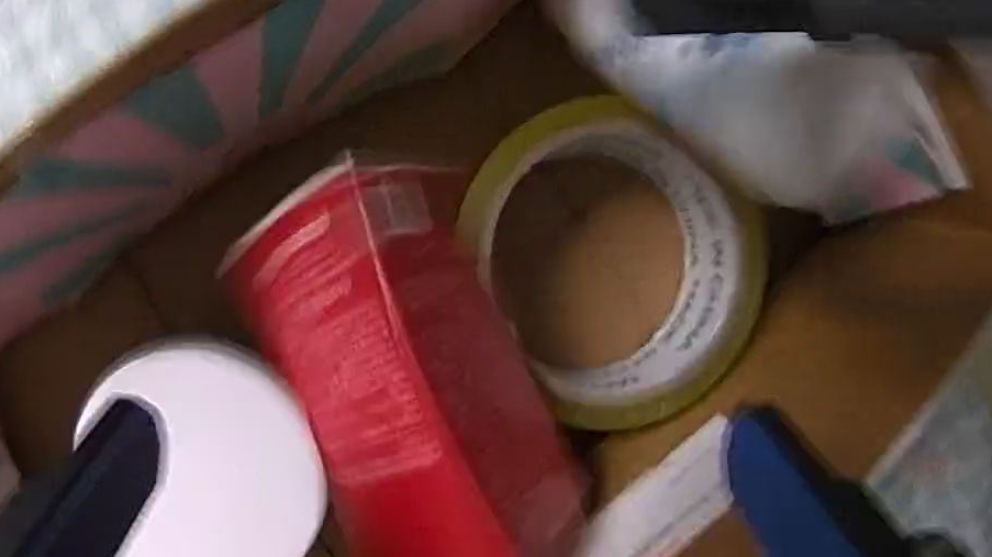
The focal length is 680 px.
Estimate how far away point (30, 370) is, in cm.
19.8
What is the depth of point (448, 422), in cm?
14.8
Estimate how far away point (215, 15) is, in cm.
12.8
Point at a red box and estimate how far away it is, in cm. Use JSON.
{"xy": [455, 480], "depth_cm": 14.6}
